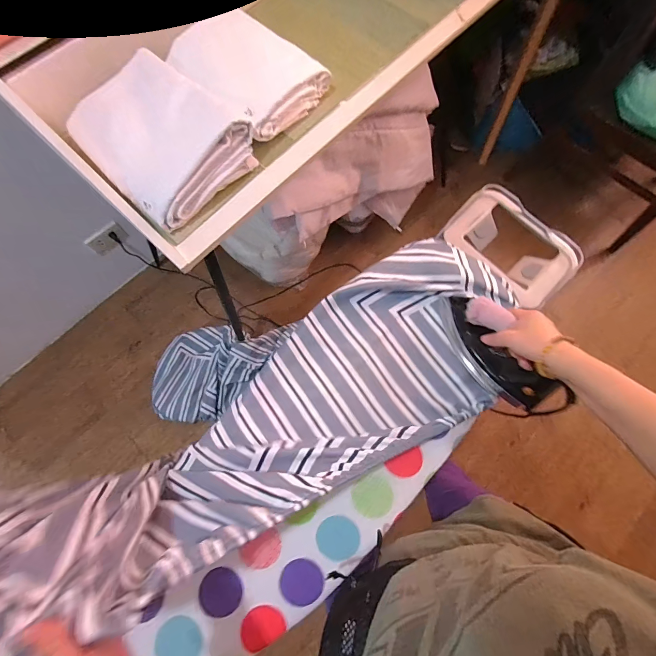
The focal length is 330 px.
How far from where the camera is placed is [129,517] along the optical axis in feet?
1.255

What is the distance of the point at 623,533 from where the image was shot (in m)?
1.050

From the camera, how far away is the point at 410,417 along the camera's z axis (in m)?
0.558

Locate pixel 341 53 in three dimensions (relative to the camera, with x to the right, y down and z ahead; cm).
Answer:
(2.8, -59.0, 71.0)

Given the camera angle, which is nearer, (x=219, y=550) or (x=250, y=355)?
(x=219, y=550)

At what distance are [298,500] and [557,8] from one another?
150.8 cm

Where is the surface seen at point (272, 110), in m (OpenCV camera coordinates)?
(-0.099, -0.389, 0.591)

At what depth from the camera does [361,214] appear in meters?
1.207

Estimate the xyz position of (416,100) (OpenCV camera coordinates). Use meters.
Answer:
(0.245, -0.634, 0.918)

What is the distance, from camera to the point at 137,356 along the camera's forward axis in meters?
1.252

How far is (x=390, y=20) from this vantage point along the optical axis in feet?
2.417

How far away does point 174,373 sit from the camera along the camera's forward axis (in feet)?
3.931

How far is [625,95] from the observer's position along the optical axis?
1044 mm

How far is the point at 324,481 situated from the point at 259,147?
598 millimetres

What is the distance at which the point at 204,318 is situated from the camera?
1327 mm

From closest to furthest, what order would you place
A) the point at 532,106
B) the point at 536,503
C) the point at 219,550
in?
1. the point at 219,550
2. the point at 536,503
3. the point at 532,106

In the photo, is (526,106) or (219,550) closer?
(219,550)

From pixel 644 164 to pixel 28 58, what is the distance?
168.2cm

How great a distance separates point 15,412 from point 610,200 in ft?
8.004

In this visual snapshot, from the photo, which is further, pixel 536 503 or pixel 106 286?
pixel 106 286

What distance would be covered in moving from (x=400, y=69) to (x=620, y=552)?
5.062ft

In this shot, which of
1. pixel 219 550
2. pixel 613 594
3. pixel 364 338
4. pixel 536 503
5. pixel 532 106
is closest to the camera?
pixel 613 594

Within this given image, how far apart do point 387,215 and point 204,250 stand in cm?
85.0
